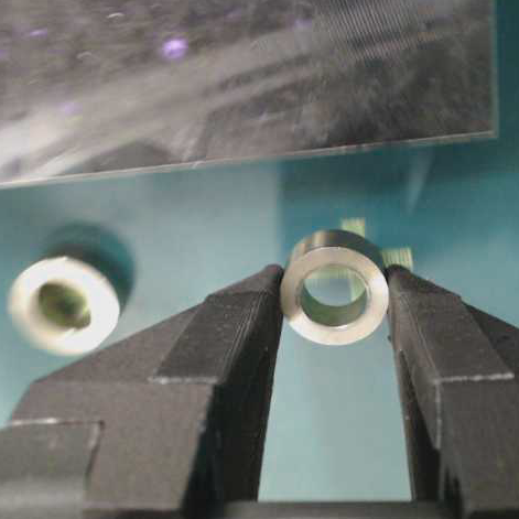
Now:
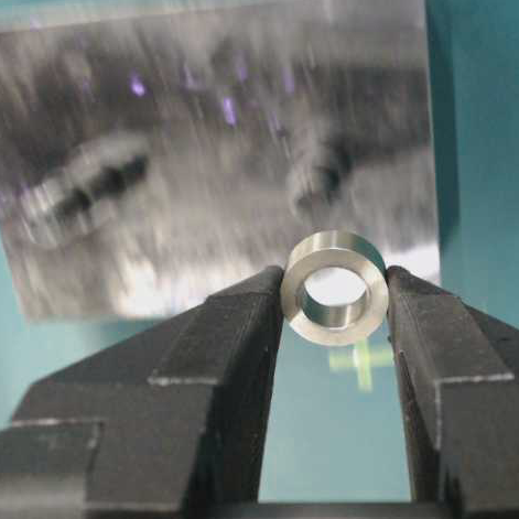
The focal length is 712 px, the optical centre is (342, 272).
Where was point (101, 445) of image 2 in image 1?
on the gripper
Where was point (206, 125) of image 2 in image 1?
out of view
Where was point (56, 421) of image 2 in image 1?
on the gripper
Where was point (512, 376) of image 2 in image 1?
on the gripper
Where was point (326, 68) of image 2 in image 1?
out of view
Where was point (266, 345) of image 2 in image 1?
on the gripper
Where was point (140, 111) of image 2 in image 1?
out of view
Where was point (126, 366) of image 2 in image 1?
on the gripper
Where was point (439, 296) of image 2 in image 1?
on the gripper
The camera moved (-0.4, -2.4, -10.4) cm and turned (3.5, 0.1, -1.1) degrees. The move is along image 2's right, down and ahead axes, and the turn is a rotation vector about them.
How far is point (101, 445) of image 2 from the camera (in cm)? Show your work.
Same point in image 1: it moves with the camera, so can't triangulate
Estimated depth ≈ 7.8 cm
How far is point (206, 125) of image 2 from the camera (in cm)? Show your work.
Same point in image 1: out of view, so can't triangulate
Estimated depth ≈ 22.6 cm
